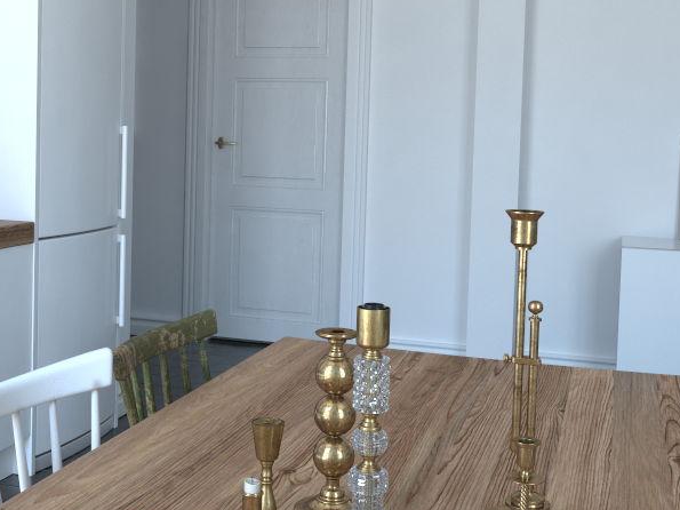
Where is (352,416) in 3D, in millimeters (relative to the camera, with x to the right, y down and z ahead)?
(15, 206, 1308)

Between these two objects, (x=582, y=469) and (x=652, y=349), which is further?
(x=652, y=349)

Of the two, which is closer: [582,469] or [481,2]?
[582,469]

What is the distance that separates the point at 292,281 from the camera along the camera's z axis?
18.3 ft

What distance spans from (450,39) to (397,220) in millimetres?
979

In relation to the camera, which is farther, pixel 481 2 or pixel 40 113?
pixel 481 2

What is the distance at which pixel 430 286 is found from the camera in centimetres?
533

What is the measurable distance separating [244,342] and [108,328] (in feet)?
6.49

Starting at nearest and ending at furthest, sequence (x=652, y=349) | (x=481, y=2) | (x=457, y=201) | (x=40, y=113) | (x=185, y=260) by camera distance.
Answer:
(x=40, y=113) < (x=652, y=349) < (x=481, y=2) < (x=457, y=201) < (x=185, y=260)

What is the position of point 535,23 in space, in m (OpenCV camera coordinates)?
(0.98, -1.16, 5.04)

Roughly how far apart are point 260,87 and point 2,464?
2.75m

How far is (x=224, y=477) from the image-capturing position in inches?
57.7

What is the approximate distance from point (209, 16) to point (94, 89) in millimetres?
1980

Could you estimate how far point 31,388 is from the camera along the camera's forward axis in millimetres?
1575

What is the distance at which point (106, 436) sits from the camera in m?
3.94

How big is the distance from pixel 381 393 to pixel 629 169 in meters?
4.13

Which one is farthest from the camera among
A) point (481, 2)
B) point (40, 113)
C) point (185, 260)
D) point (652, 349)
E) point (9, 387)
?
point (185, 260)

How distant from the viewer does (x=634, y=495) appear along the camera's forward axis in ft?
4.83

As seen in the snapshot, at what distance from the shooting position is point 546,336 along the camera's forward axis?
17.1 ft

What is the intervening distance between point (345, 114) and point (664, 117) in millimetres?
1587

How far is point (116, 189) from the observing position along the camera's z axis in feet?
12.8

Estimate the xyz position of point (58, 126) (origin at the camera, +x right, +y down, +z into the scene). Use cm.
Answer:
(-98, -45, 343)

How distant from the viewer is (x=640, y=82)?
4.94 m
